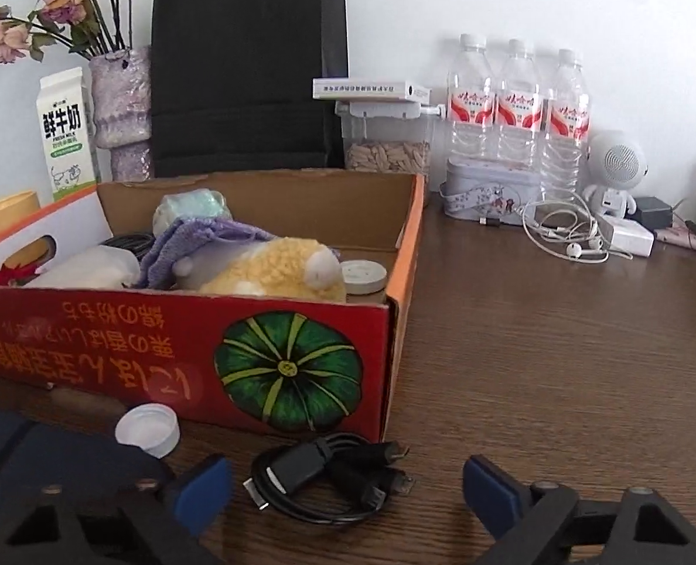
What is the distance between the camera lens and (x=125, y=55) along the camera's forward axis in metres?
0.488

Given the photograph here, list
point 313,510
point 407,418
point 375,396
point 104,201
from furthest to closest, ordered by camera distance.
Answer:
point 104,201 > point 407,418 > point 375,396 > point 313,510

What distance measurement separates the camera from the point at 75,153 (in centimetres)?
52.7

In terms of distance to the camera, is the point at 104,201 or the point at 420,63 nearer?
the point at 104,201

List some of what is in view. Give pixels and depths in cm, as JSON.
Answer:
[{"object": "box", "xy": [161, 345], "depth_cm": 16.5}]

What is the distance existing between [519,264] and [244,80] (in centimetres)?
38.0

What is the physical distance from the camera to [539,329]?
0.861 feet

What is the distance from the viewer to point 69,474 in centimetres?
11.7

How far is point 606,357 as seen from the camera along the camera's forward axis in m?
0.234

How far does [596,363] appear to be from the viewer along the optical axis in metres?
0.229

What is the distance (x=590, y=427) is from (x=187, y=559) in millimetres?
194

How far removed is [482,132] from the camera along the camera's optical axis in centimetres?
50.7

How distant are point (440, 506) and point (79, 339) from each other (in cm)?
17.4

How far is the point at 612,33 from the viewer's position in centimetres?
43.8

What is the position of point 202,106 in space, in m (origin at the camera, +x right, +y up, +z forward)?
(-0.185, 0.235, 0.513)

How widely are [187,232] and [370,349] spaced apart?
11.8 cm

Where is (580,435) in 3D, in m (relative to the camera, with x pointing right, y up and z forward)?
(0.111, -0.069, 0.176)

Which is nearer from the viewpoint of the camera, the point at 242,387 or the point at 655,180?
the point at 242,387
